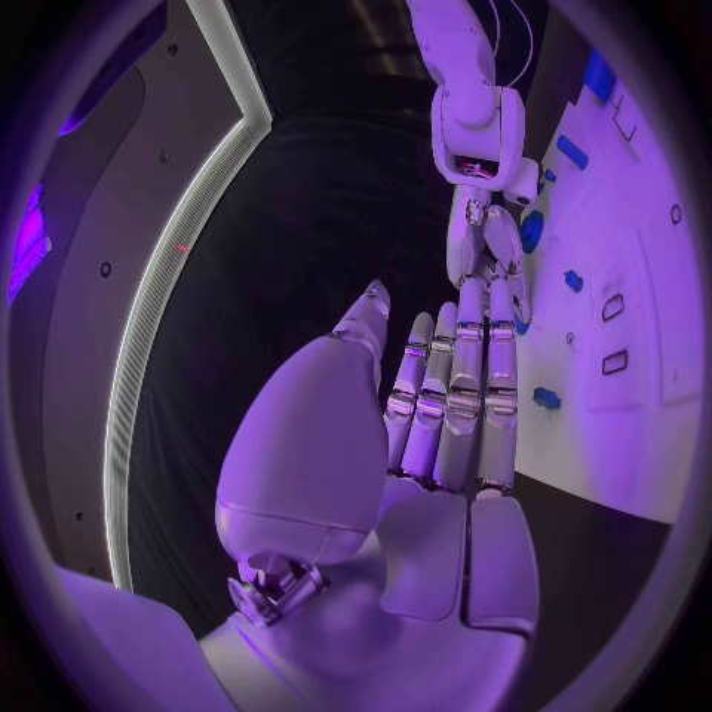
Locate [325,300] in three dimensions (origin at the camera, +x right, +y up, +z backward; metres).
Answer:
(-0.103, 0.131, -0.589)

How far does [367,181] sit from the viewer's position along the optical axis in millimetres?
664

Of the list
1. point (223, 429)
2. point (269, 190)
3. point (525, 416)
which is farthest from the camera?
point (269, 190)

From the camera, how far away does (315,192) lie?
0.686 m

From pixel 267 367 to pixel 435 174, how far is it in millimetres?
826

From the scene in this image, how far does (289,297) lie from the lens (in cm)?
60.6

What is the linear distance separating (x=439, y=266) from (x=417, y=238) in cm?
10.2

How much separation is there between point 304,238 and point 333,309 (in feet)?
0.835

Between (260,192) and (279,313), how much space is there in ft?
1.821

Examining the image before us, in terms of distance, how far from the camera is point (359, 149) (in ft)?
2.329

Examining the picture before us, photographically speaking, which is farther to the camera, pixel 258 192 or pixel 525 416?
pixel 258 192

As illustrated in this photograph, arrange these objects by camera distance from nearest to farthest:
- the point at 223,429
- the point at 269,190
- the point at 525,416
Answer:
the point at 525,416 → the point at 223,429 → the point at 269,190

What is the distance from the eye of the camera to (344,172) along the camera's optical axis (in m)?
0.689

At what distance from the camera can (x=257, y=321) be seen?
0.607m

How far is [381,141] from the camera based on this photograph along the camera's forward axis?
27.72 inches

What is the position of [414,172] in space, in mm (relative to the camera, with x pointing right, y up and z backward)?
(210, 567, -648)

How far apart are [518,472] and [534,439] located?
0.117 feet

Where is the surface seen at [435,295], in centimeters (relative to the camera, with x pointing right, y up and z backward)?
(22.8, 14.5, -58.4)

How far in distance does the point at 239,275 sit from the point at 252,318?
17.8 cm

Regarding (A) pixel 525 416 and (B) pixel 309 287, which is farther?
(B) pixel 309 287

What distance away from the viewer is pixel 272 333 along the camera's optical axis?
23.28 inches

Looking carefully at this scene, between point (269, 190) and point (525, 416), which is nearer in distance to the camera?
point (525, 416)

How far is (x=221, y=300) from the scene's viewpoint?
2.134 feet
